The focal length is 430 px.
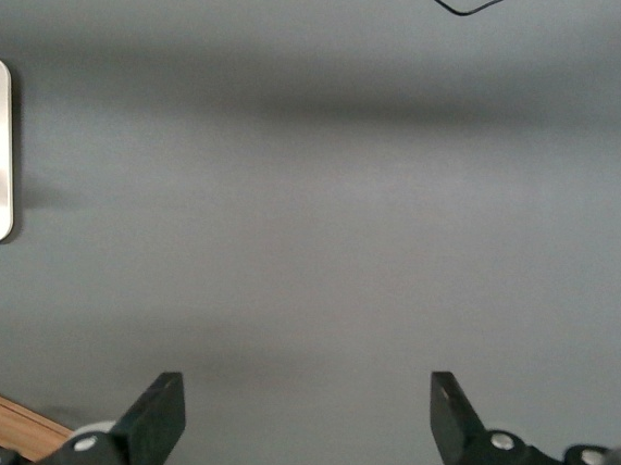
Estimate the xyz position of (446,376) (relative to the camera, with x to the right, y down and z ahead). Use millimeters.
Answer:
(43, 45, 134)

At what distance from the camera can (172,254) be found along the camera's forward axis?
61.7 centimetres

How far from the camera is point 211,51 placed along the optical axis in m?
0.594

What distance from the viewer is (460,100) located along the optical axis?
0.593 m

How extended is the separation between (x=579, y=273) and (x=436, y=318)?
0.216m

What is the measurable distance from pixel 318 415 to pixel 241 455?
5.05 inches

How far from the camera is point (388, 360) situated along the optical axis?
0.627m

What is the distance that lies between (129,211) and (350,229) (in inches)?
12.11

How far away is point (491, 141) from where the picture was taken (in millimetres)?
595

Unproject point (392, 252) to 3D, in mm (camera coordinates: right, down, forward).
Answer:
(116, 29, 612)

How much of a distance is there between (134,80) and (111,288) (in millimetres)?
288

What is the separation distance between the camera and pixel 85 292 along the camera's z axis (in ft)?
2.048

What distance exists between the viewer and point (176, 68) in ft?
1.959

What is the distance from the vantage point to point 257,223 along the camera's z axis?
612 millimetres

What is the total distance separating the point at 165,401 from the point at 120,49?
59.2 centimetres

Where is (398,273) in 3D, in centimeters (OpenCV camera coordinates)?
(12.7, 5.9, 61.5)

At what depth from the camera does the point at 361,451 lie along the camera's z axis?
2.116 ft

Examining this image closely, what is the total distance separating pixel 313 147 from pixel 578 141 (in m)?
0.373
